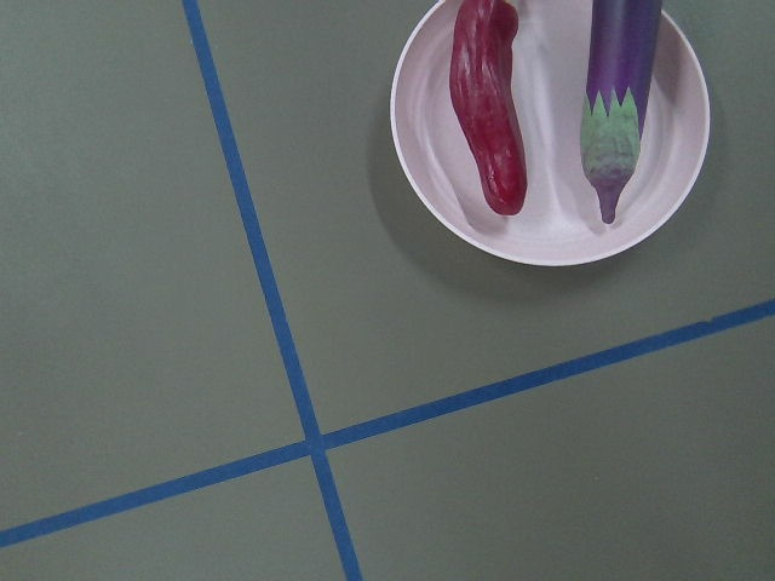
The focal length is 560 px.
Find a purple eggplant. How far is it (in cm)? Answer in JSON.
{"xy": [625, 24], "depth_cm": 32.8}
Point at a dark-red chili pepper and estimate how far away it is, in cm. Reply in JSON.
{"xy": [488, 23], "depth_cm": 33.7}
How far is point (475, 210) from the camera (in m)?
0.366
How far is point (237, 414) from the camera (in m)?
0.367
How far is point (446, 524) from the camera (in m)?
0.359
